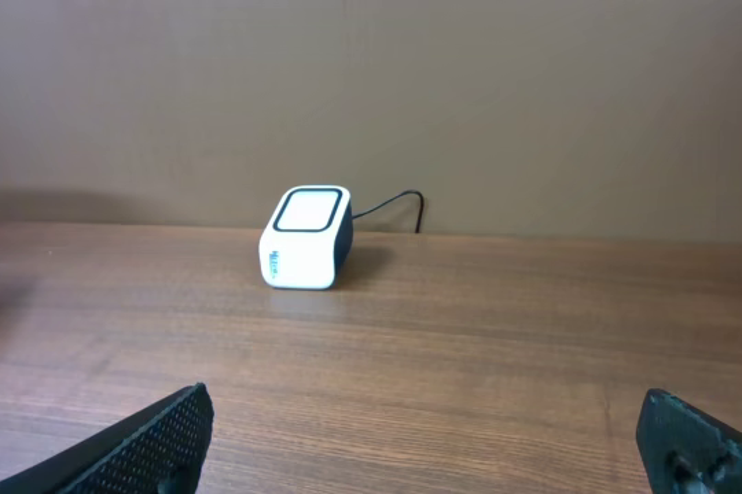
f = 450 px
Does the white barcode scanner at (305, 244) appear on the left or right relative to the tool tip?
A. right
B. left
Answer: B
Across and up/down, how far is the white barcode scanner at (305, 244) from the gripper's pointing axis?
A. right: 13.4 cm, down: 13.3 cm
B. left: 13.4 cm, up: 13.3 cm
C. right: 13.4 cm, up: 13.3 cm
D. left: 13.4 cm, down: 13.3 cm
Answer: D
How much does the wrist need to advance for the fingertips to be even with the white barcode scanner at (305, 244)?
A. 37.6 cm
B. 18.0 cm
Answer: A
